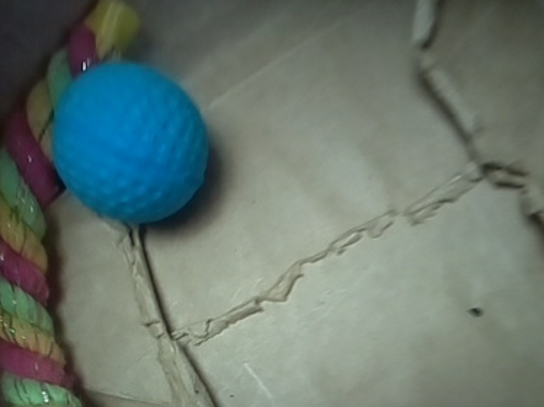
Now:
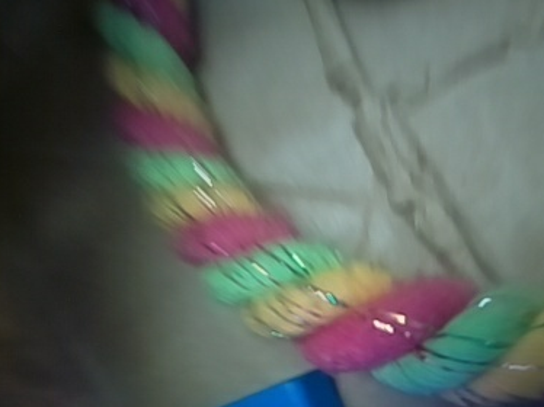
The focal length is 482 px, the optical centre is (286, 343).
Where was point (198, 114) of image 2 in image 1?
[49, 345]
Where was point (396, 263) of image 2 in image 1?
out of view
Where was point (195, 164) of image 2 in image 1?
[40, 388]
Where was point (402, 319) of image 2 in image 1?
out of view
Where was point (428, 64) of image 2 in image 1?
[209, 314]
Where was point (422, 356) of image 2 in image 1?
out of view
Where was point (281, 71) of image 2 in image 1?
[112, 312]
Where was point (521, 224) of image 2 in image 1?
out of view
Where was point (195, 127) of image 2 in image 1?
[45, 356]
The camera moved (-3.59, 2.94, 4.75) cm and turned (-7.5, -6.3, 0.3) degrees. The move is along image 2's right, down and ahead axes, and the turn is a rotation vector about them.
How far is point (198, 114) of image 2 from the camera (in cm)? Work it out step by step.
Same point in image 1: (49, 345)
Lens distortion: small
Corrected for the turn = (49, 345) rotated by (7.5, 6.3, -0.3) degrees = (110, 284)
Disparity in y = 284 - 114 = 170 px
Pixels from centre = 284 - 343 = -59 px
Depth = (focal length * move down - pixels from centre * move ahead) / disparity = (482 * 2.94 - (-59) * 4.75) / 170 = (1417.08 - (-280.25)) / 170 = 1697.33 / 170 = 10.0 cm
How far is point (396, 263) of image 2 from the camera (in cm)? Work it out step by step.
Same point in image 1: out of view, so can't triangulate
Depth: about 9.8 cm
